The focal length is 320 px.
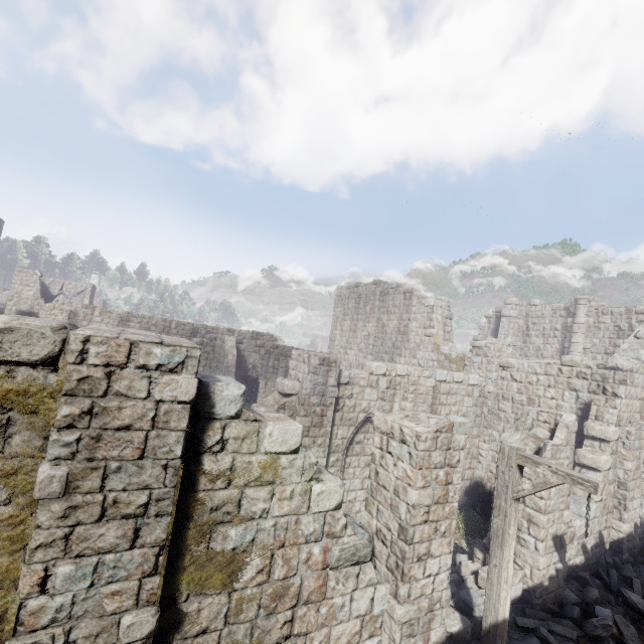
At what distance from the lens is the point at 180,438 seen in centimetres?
386

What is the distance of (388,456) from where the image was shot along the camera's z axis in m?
6.50

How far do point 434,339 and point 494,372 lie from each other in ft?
14.4

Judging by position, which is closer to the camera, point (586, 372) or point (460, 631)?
point (460, 631)

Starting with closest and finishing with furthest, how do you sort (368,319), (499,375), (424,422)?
(424,422) < (499,375) < (368,319)

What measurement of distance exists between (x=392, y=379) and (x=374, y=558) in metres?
6.87

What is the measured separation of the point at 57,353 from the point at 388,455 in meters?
5.69

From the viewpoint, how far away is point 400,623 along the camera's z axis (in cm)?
564

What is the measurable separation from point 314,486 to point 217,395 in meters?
2.23

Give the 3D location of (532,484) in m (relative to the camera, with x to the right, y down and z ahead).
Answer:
(3.55, 2.74, 5.42)

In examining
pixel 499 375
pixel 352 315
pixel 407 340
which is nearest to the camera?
pixel 499 375

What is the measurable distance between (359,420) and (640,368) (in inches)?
418

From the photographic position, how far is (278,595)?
16.0 ft

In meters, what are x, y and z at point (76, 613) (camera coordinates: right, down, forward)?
(-2.57, 3.05, 3.38)

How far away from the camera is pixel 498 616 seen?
551 cm

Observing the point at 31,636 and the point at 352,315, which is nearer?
the point at 31,636

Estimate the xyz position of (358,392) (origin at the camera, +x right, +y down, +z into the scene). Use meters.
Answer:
(1.34, 2.59, 11.76)

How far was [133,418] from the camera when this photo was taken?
3611mm

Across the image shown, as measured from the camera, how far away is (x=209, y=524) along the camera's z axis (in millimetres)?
4352

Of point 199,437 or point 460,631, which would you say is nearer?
point 199,437

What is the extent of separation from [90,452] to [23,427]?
2.44 feet

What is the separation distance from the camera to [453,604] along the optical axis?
26.5 ft

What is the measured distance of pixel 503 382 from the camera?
49.5 ft
